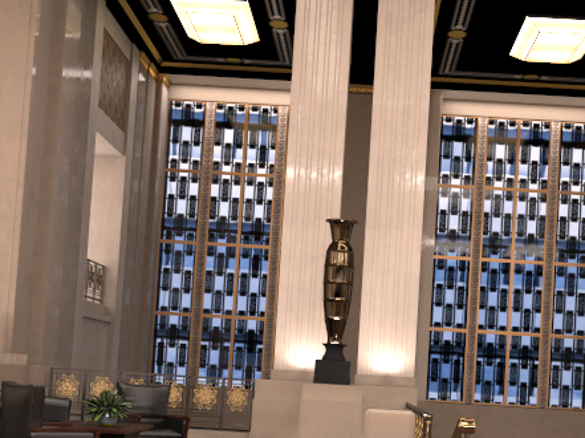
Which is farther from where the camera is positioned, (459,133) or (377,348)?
(459,133)

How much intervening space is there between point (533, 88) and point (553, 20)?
391 centimetres

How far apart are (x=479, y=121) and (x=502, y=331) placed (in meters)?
3.94

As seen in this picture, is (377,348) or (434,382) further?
(434,382)

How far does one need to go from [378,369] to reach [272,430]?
58.7 inches

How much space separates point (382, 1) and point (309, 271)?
3477 mm

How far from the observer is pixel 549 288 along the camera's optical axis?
21391 millimetres

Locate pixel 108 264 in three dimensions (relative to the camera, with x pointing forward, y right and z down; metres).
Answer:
(19.33, -3.01, 0.76)

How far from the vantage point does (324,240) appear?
14367mm

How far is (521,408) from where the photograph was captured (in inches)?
794

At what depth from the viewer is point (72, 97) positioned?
1536cm

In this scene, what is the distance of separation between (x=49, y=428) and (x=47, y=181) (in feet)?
18.7

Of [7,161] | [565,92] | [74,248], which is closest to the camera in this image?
[7,161]

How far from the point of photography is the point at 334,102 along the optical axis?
1459 centimetres

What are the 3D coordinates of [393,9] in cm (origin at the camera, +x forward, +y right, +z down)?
(1471, 126, -259)

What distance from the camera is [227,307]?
71.2 feet

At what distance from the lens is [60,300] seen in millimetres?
15167

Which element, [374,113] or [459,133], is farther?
[459,133]

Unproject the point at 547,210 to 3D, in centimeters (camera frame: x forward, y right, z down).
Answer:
(2159, 474, -16)

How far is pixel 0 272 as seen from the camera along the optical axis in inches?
544

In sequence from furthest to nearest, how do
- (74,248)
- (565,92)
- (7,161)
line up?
1. (565,92)
2. (74,248)
3. (7,161)

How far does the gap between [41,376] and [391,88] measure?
219 inches

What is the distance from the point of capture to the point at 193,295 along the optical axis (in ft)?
71.4
